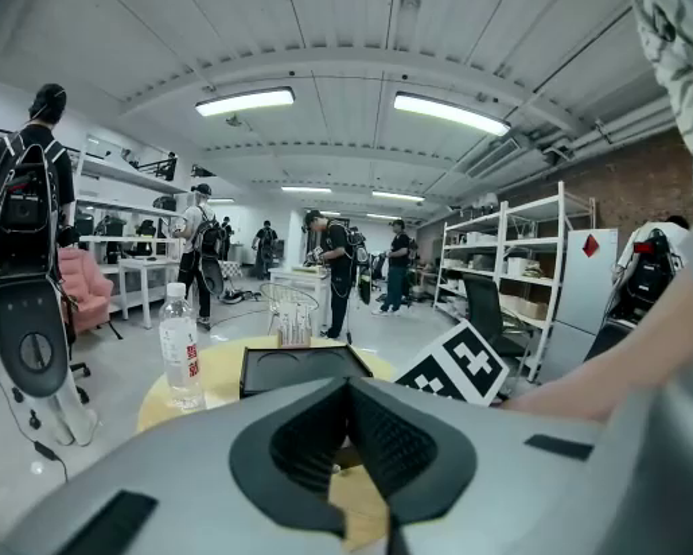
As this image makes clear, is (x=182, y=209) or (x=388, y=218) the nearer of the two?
(x=182, y=209)

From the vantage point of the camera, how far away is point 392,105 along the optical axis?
199.1 centimetres

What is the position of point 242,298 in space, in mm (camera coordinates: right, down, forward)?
(-1876, 377, 3447)

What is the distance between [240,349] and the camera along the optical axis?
52.4 centimetres

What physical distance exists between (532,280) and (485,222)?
1512 millimetres

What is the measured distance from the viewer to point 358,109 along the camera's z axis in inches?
84.83

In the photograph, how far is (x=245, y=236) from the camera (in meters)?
4.828

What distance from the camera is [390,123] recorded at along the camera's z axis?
234.0 centimetres

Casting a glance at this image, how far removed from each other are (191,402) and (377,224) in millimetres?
4818

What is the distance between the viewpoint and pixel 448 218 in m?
4.386

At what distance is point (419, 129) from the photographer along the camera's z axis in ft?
7.834

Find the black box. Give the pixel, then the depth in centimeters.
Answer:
[296, 367], 37.6 centimeters

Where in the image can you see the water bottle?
(182, 348)

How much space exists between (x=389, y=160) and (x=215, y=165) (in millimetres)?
3627

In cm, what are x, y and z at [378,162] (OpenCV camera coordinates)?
(60.0, -215.3, 348.6)

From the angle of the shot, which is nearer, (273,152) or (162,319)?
(162,319)

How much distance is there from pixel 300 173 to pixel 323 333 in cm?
369.8

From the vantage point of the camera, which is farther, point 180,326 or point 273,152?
point 273,152

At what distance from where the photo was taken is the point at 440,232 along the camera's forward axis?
177.86 inches
